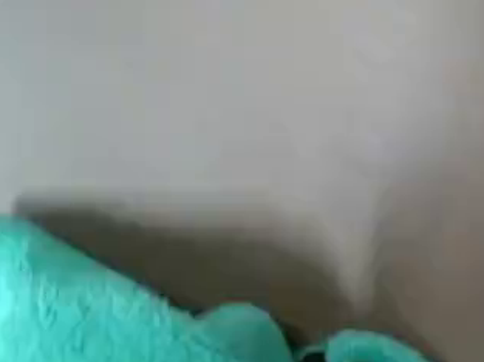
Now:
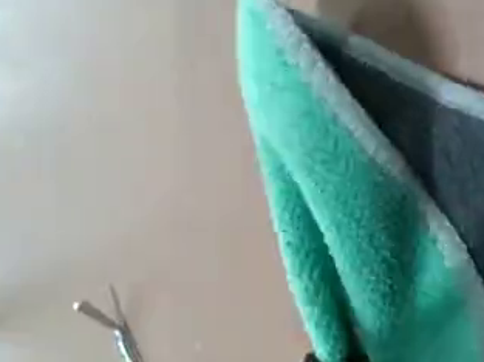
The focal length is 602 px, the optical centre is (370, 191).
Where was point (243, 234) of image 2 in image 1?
out of view
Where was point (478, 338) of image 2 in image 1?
out of view
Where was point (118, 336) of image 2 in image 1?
out of view
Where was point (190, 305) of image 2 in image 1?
out of view
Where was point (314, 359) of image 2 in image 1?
on the gripper
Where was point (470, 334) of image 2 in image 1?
out of view
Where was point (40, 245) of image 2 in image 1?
out of view
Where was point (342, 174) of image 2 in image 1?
out of view
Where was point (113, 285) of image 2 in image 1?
out of view
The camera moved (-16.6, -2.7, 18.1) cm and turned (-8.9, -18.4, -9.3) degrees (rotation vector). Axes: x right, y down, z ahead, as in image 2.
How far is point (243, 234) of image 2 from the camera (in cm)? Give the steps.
In image 1: out of view, so can't triangulate
Depth by eye ≈ 21.9 cm
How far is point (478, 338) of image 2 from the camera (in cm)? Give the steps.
In image 1: out of view, so can't triangulate
Depth by eye ≈ 12.5 cm
